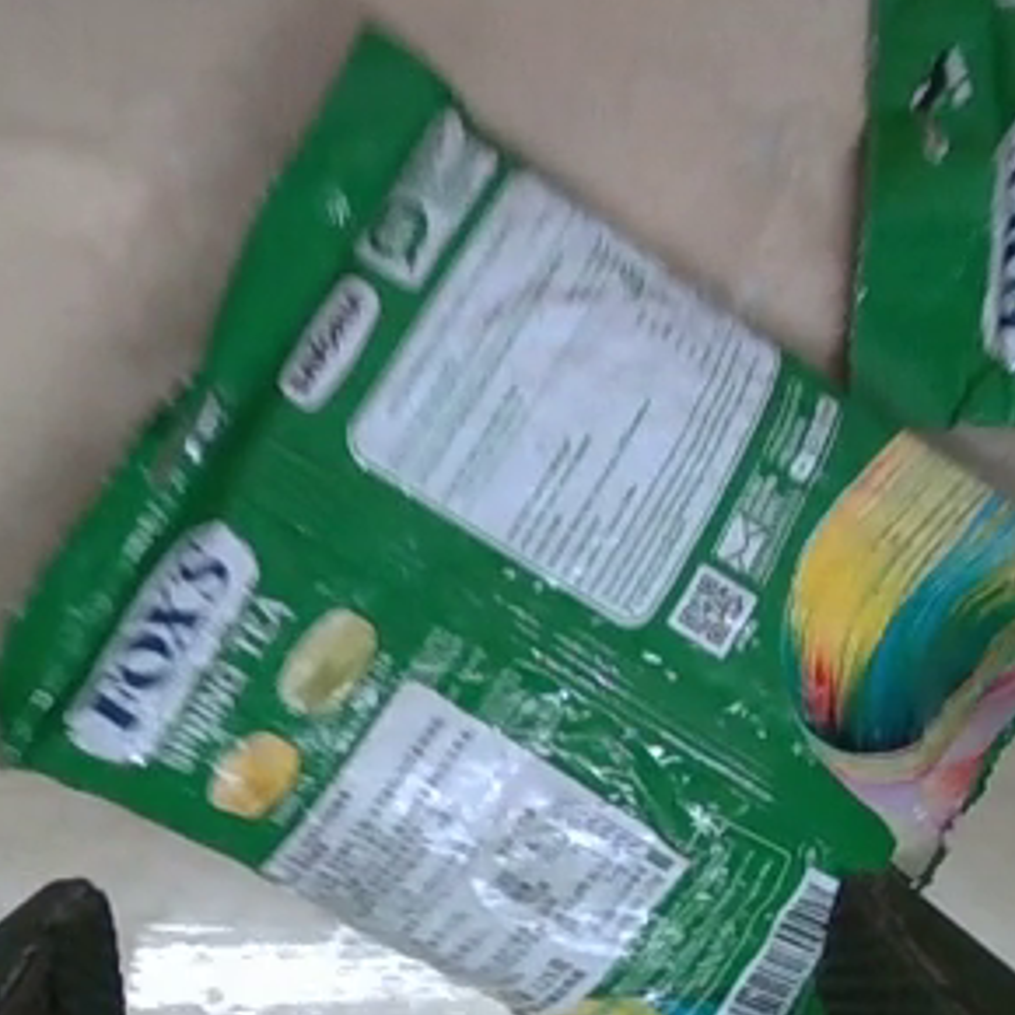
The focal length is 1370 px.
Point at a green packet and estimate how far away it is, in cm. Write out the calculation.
Pixel: (540, 659)
Opposite edges: (182, 389), (942, 837)
Apparent span = sqrt((942 - 182)^2 + (837 - 389)^2) = 882 px
Real span: about 15.9 cm
Depth = focal length * real span / apparent span = 1370 * 15.9 / 882 = 24.7 cm
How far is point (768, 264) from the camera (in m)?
0.26
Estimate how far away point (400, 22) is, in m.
0.24
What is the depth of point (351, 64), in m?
0.22
